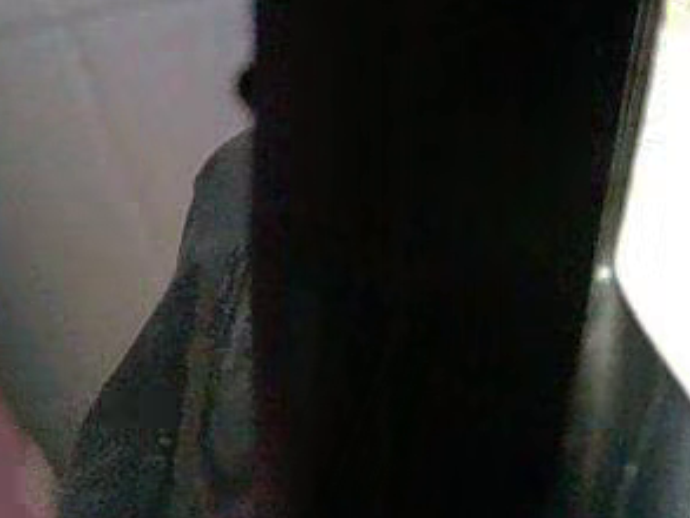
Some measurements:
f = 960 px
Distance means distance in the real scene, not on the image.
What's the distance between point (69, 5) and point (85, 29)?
Best guess: 1.6 centimeters.
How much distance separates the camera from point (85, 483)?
6.5 centimeters.
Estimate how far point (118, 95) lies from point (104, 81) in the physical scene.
Estimated: 1.2 centimeters.
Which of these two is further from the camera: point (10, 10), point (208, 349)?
It would be point (10, 10).
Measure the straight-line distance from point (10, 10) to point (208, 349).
Roughly 51.5 centimeters.
